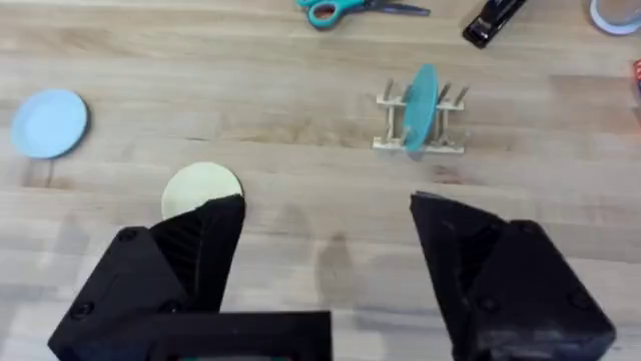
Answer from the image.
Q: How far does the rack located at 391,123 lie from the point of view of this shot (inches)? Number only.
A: 20.9
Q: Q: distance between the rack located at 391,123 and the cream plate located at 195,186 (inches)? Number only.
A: 11.7
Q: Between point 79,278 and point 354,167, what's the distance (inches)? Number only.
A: 16.2
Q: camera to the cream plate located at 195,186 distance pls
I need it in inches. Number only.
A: 20.9
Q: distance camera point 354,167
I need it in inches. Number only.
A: 20.8
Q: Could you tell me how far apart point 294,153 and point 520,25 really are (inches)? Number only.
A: 16.2
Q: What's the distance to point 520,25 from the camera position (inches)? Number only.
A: 22.8
